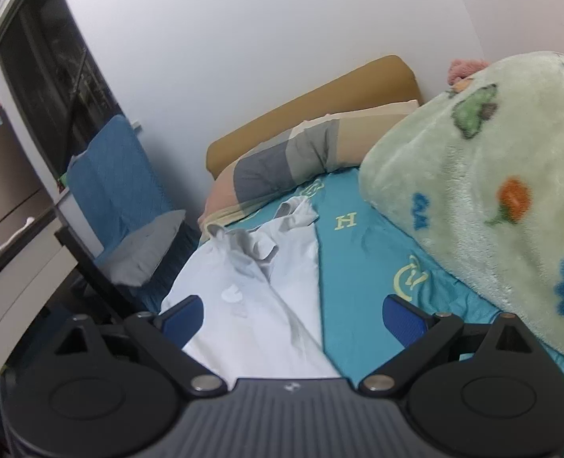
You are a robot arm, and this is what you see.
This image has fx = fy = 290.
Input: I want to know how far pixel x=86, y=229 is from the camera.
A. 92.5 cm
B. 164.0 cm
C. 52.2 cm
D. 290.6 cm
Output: B.
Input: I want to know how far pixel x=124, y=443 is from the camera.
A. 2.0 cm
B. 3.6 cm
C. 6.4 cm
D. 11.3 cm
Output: B.
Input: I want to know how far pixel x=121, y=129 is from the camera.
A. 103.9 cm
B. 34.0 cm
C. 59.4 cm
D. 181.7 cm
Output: A.
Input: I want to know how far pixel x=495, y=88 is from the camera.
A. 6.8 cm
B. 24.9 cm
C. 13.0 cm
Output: B.
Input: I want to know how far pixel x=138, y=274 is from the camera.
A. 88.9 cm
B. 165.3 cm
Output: A.
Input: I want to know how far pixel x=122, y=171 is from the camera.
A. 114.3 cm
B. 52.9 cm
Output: A.
